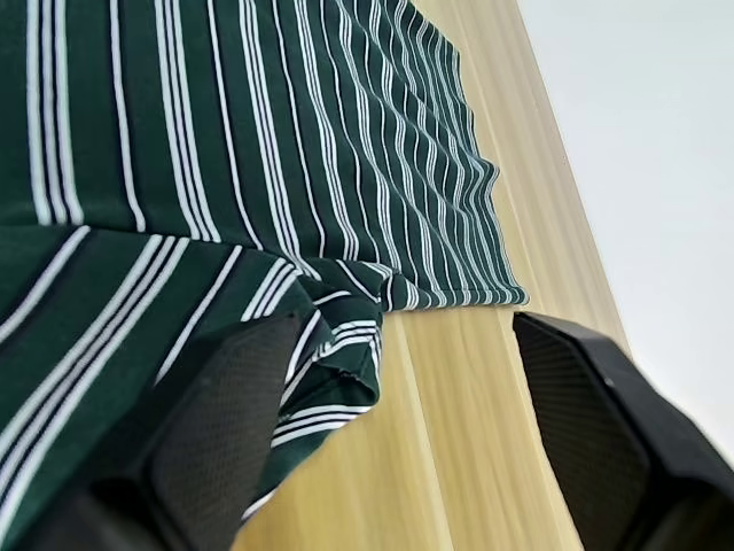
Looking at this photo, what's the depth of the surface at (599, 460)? 6.0 centimetres
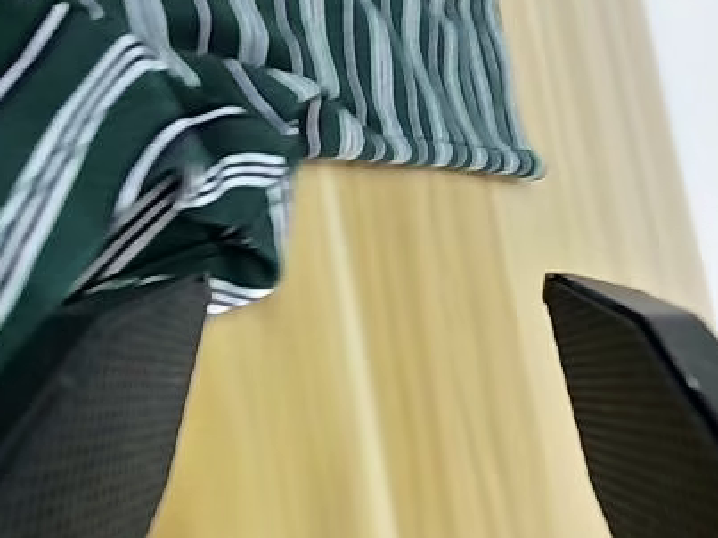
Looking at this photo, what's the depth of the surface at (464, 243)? 28.1 centimetres
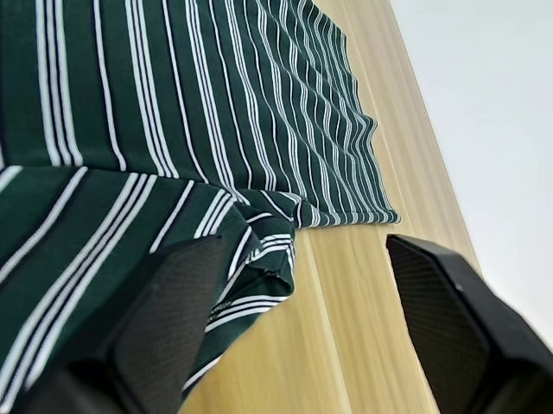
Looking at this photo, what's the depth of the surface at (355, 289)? 24.0 centimetres
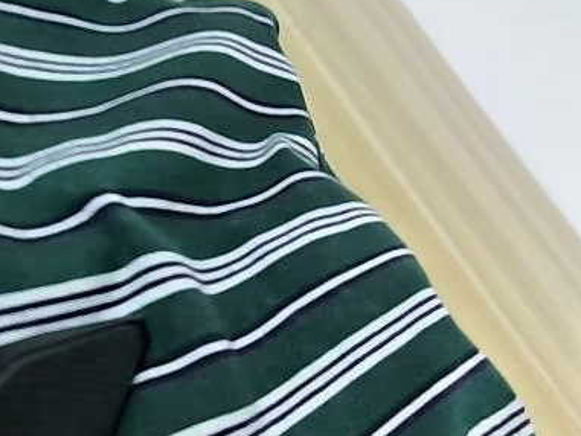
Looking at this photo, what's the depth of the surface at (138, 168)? 13.6 centimetres
